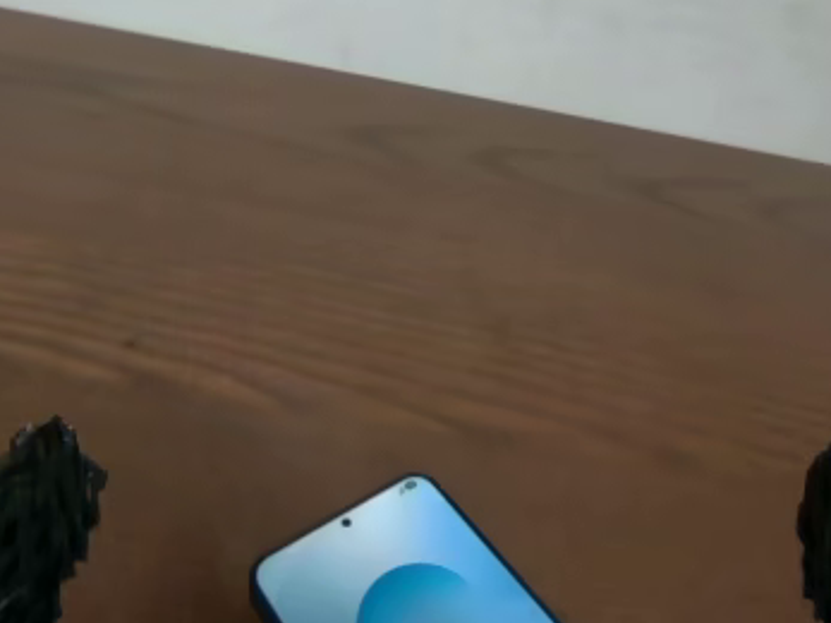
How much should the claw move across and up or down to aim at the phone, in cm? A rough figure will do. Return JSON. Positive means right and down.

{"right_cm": -2, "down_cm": 15}

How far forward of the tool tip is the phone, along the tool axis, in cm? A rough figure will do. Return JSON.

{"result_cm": 11}

